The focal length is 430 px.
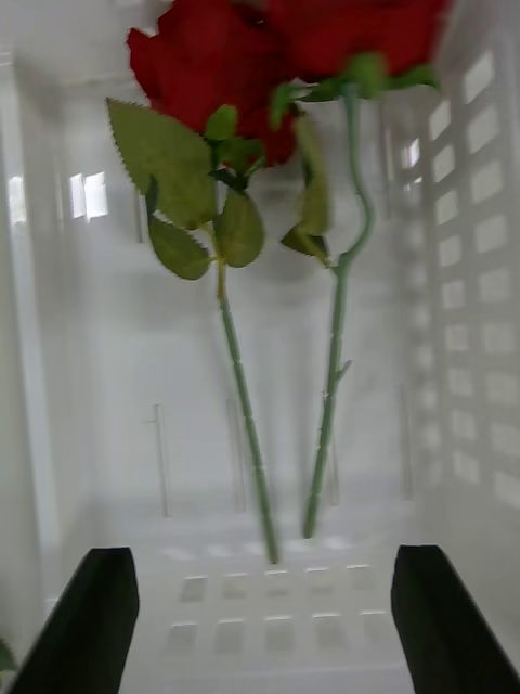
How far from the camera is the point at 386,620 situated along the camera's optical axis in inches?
8.63

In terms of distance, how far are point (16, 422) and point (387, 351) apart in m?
0.249

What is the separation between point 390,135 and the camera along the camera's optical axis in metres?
0.263

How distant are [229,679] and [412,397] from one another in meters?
0.179

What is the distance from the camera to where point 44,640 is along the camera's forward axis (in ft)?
0.288

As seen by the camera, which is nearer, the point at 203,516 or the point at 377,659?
the point at 377,659

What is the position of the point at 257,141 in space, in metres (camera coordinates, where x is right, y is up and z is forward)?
(0.002, 0.109, 0.223)

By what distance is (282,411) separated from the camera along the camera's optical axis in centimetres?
27.0

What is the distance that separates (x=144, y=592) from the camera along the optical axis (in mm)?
257

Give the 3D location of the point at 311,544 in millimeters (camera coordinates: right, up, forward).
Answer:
(36, -124, 267)

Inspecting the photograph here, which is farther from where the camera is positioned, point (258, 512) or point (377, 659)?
point (258, 512)

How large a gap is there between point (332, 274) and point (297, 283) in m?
0.022

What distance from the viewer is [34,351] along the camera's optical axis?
24.4 centimetres

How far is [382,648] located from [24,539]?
235 mm

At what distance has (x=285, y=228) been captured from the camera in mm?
266

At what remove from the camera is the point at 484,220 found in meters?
0.211

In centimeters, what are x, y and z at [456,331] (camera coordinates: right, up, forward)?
(11.6, 1.0, 24.3)

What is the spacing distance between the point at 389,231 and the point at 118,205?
0.171 metres

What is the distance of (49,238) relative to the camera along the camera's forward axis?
0.856ft

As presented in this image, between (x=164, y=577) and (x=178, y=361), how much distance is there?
135mm
